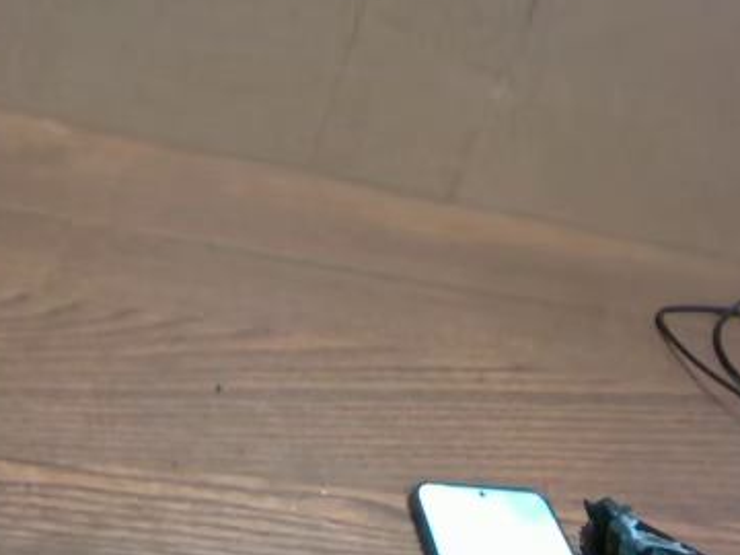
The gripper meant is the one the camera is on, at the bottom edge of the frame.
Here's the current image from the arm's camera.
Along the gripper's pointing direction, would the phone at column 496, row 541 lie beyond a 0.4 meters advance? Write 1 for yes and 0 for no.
0
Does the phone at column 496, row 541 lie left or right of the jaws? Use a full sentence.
The phone at column 496, row 541 is positioned to the gripper's right.
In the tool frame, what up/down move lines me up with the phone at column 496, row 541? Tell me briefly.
The gripper should go 0.167 meters down.
